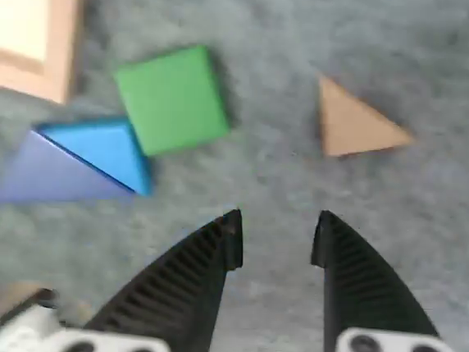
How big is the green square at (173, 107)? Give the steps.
Actual span ≈ 3.5 cm
Opposite edges: (159, 57), (185, 147)
Span in pixels = √((185 − 159)² + (147 − 57)²) = 94 px
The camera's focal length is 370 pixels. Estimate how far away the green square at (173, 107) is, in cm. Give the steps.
Depth = focal length × actual span ÷ span in pixels = 370 × 3.5 ÷ 94 = 13.8 cm
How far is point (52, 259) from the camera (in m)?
0.188
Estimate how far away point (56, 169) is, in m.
0.156
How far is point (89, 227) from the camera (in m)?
0.178
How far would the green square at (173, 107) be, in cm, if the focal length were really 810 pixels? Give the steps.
Depth = focal length × actual span ÷ span in pixels = 810 × 3.5 ÷ 94 = 30.2 cm
